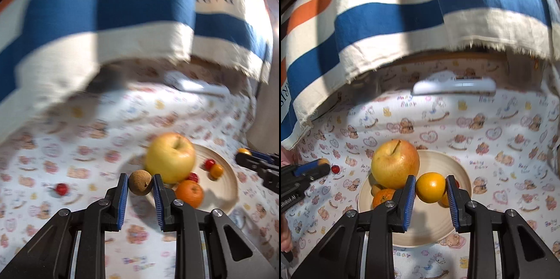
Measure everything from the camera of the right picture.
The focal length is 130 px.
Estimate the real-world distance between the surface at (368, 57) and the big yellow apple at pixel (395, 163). 157 mm
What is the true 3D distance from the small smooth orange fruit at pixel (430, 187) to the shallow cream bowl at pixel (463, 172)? 126 mm
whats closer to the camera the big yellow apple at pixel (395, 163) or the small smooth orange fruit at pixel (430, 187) the small smooth orange fruit
